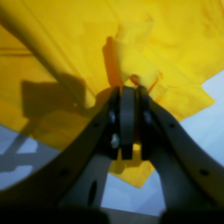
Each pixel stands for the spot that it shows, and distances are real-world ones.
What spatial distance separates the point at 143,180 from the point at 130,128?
0.142 meters

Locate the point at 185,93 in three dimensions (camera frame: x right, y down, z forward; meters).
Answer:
(0.073, -0.019, 0.163)

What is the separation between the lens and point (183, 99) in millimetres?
164

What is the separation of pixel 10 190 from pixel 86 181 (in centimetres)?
2.3

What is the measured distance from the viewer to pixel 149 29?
0.152 meters

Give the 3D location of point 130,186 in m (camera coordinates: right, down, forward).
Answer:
(0.024, 0.094, 0.215)

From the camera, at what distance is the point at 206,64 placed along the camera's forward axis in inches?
6.54

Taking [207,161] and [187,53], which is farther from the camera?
[187,53]

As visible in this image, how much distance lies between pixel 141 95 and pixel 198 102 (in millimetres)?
104

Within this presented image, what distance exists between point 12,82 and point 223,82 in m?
0.220

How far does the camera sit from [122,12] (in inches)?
5.86

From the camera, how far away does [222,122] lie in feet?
0.674

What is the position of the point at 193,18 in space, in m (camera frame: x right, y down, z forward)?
(0.077, -0.088, 0.152)

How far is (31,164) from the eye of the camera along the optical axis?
190 millimetres

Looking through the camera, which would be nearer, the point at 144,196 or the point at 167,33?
the point at 167,33

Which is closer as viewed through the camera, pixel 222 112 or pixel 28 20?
pixel 28 20

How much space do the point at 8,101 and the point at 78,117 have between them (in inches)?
2.41

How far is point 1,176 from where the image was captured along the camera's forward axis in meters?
0.190

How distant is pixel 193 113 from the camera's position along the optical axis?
182 millimetres

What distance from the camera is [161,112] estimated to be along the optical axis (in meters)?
0.091

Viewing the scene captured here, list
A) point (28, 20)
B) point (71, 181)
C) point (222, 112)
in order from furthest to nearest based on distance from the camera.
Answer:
1. point (222, 112)
2. point (28, 20)
3. point (71, 181)

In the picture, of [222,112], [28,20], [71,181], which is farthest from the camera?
[222,112]

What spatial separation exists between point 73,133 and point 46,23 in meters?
0.100
